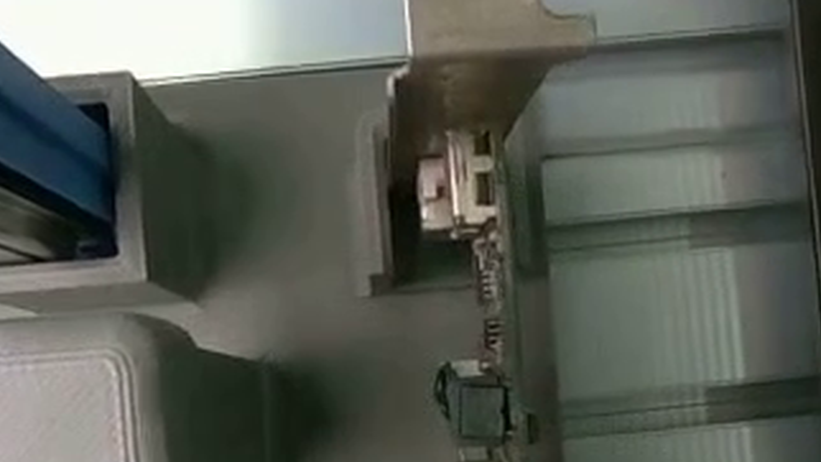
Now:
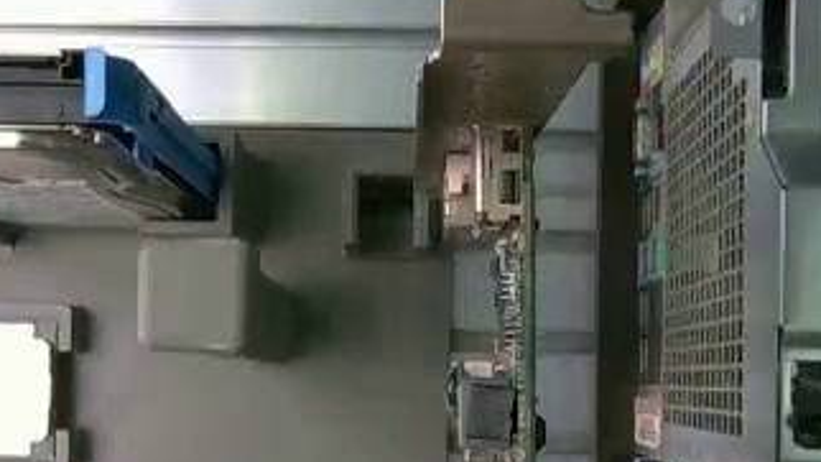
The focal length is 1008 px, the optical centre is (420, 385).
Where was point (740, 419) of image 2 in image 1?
out of view
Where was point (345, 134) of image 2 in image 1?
[337, 75]
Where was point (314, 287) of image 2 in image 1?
[319, 353]
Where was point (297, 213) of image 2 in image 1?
[270, 226]
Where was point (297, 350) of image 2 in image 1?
out of view
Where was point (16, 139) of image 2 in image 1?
out of view
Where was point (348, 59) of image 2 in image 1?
out of view
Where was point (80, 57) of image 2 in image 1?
out of view
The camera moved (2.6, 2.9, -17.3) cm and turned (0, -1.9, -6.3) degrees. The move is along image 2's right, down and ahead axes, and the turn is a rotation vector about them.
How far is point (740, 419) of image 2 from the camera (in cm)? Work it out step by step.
In image 1: out of view, so can't triangulate
Depth ≈ 25.7 cm
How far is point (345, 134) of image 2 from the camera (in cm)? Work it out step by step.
In image 1: (337, 75)
Lens distortion: small
Corrected for the turn = (337, 75) rotated by (0, 1.9, 6.3) degrees = (405, 70)
Shift in y = 70 - 134 = -64 px
Pixels from centre = 70 - 385 = -315 px
Depth = (focal length × move down - pixels from centre × move ahead) / shift = (1008 × 2.9 - (-315) × (-17.3)) / (-64) = (2923.2 - 5449.5) / (-64) = -2526.3 / (-64) = 39.5 cm
